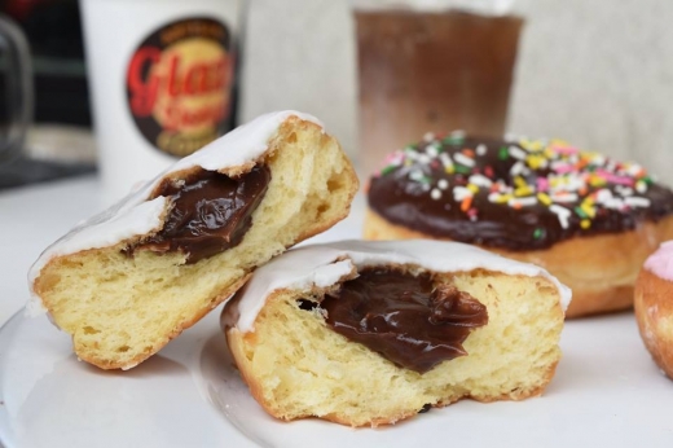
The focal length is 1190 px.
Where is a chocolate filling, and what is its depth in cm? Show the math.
Position in the image: (404, 316)
Edge pixels: (304, 307), (485, 324)
Apparent span = √((485 - 304)² + (324 - 307)²) = 182 px
Physical span ≈ 5.1 cm
Distance = focal length × physical span / apparent span = 1190 × 5.1 / 182 = 33.3 cm
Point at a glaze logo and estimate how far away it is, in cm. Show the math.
Position in the image: (181, 84)
Edge pixels: (168, 153), (194, 18)
Apparent span = √((194 - 168)² + (153 - 18)²) = 137 px
Physical span ≈ 5.7 cm
Distance = focal length × physical span / apparent span = 1190 × 5.7 / 137 = 49.5 cm
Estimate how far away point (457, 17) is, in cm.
54.0
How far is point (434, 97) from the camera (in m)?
0.558
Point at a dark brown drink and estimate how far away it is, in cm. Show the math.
Position in the image: (431, 77)
Edge pixels: (360, 106), (518, 39)
Apparent span = √((518 - 360)² + (106 - 39)²) = 172 px
Physical span ≈ 8.0 cm
Distance = focal length × physical span / apparent span = 1190 × 8.0 / 172 = 55.3 cm
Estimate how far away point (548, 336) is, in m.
0.346
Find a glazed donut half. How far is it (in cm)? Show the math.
Position in the image: (392, 330)
Edge pixels: (227, 338), (561, 323)
Apparent span = √((561 - 227)² + (338 - 323)²) = 334 px
Physical span ≈ 9.3 cm
Distance = focal length × physical span / apparent span = 1190 × 9.3 / 334 = 33.1 cm
